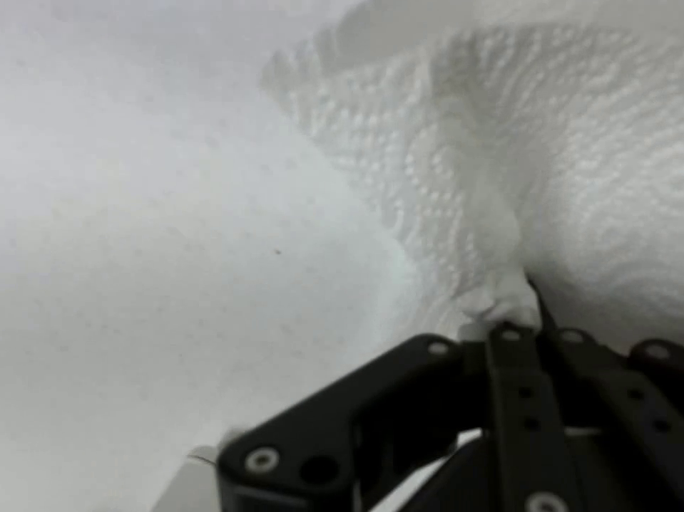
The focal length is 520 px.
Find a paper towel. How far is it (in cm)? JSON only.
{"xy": [591, 154], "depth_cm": 13.8}
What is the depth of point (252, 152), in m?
0.166
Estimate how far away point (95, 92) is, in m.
0.166
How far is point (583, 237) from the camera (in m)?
0.151
